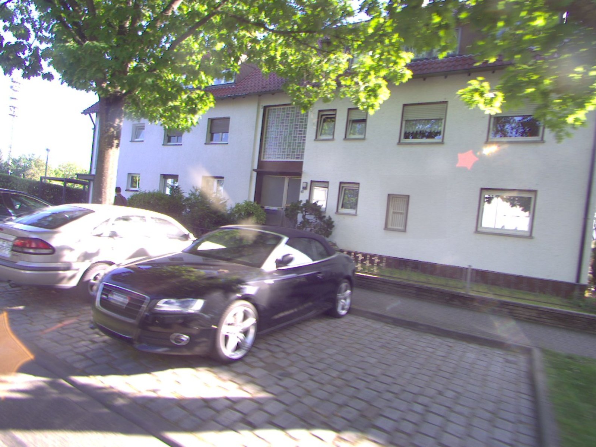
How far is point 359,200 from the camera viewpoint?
1406cm

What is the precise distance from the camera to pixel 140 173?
2060 cm

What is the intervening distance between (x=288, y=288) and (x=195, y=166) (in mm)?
15127

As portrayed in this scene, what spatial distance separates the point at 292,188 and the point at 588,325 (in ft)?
37.6

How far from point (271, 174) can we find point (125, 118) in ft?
25.4

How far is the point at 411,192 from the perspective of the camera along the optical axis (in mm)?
13471

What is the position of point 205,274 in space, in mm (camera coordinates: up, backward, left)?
(-523, -3885, 990)

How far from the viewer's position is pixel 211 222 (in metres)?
13.8

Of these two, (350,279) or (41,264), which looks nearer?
(41,264)

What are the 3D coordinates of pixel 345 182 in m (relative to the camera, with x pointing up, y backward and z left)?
(1.53, -14.43, -1.83)

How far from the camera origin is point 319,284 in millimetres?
5294

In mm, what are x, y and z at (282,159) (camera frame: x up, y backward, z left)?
(2685, -16217, 695)

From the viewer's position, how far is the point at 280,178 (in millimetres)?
16476

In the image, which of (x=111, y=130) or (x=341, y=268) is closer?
(x=341, y=268)

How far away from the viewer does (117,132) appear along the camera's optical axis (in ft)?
28.7

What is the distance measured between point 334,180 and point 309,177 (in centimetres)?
112

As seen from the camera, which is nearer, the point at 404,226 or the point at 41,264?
the point at 41,264

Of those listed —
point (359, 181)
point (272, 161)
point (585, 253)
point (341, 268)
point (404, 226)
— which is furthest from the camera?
point (272, 161)

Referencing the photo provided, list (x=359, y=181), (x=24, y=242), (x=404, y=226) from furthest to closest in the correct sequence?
1. (x=359, y=181)
2. (x=404, y=226)
3. (x=24, y=242)

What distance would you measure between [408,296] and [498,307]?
173cm

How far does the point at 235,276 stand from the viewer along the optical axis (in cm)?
394

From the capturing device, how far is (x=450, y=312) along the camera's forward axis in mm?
7048

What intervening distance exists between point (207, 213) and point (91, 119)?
47.3 ft
